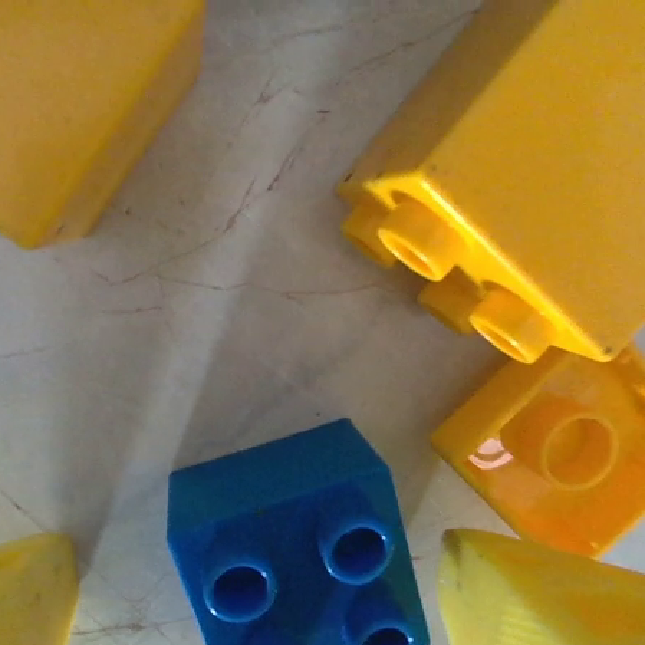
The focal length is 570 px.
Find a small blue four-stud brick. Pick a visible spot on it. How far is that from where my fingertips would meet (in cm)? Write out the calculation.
Where the fingertips would meet: at (256, 560), depth: about 9.3 cm
Small blue four-stud brick: at (295, 573), depth: about 7.6 cm
Ahead = object depth - fingertip depth = 7.6 - 9.3 = -1.7 cm
Right of the fingertips: about 0.5 cm
Down from the fingertips: about -0.4 cm
Distance = sqrt(ahead^2 + right^2 + down^2) = sqrt((-1.7)^2 + 0.5^2 + (-0.4)^2) = 1.8 cm
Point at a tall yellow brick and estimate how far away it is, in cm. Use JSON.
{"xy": [549, 158], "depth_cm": 5.6}
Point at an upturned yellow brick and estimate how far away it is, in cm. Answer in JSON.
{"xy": [575, 453], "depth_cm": 8.8}
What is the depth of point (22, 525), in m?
0.091
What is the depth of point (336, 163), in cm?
8.4
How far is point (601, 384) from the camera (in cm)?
8.5
